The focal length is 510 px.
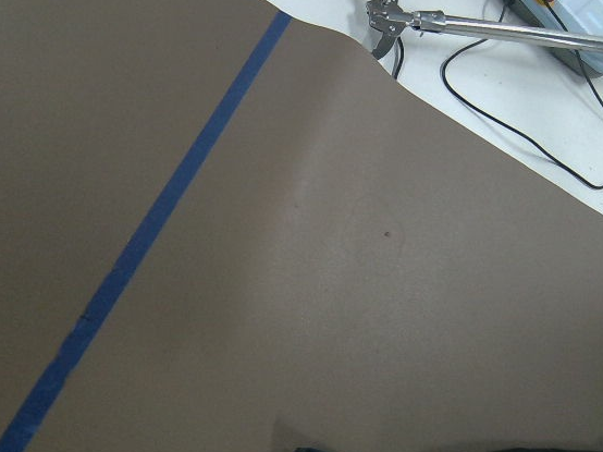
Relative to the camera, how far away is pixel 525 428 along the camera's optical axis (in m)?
0.29

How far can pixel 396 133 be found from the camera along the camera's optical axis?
34.1 centimetres

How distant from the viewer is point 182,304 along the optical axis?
0.24 m

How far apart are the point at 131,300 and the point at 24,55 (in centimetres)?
14.2

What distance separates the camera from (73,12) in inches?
11.04

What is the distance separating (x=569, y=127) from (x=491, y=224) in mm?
337

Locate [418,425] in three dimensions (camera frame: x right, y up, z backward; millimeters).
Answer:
(61, -104, -267)

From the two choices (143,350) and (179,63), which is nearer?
(143,350)

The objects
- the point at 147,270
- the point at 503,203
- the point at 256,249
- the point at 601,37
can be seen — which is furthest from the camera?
the point at 601,37

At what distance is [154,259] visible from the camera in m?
0.25

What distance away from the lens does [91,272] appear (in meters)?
0.23

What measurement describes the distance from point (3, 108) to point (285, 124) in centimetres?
15.0

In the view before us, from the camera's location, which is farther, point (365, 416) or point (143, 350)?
point (365, 416)

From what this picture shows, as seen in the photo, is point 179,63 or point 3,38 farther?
point 179,63

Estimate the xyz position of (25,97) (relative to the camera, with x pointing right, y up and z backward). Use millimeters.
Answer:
(-139, 65, -252)

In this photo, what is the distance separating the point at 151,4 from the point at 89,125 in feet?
0.31

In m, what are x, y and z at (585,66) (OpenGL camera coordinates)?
(0.353, 0.198, -0.631)

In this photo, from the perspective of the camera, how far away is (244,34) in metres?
0.32

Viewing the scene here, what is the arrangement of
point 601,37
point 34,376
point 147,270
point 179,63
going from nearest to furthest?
point 34,376, point 147,270, point 179,63, point 601,37

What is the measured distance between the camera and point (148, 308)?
0.24 meters

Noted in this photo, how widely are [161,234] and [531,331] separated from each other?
0.23 meters

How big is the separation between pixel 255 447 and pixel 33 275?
0.413 feet

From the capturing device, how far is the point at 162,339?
0.766 feet
